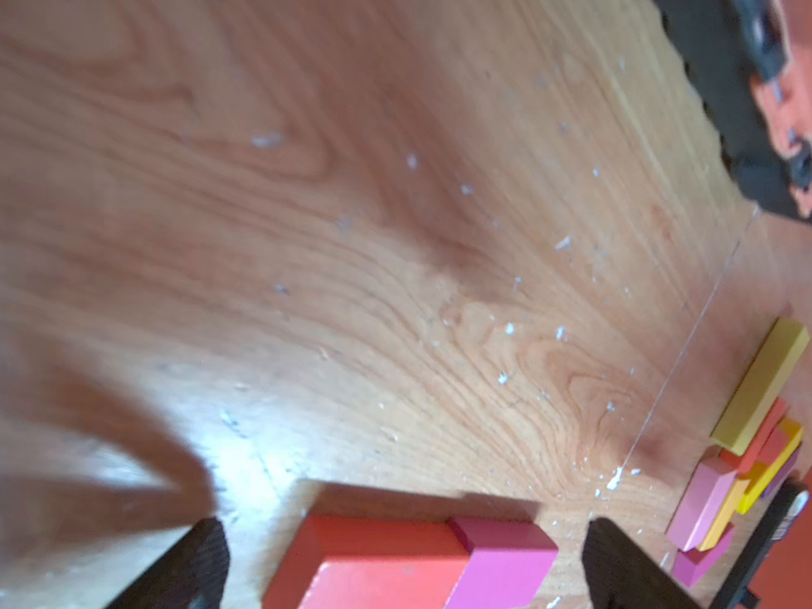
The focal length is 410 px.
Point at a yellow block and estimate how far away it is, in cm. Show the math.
Position in the image: (787, 340)
Edge pixels: (725, 447), (797, 322)
Size in pixels = sqrt((797 - 725)^2 + (447 - 322)^2) = 144 px
Actual size ≈ 8.9 cm
Distance = focal length * actual size / size in pixels = 410 * 8.9 / 144 = 25.3 cm
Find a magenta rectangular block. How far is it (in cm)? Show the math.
Position in the image: (710, 482)
Edge pixels: (678, 547), (722, 458)
Size in pixels = sqrt((722 - 678)^2 + (547 - 458)^2) = 99 px
Actual size ≈ 6.7 cm
Distance = focal length * actual size / size in pixels = 410 * 6.7 / 99 = 27.7 cm
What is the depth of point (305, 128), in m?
0.081
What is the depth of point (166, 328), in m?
0.080
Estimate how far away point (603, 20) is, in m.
0.112
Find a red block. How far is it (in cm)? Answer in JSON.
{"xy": [366, 578], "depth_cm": 11.6}
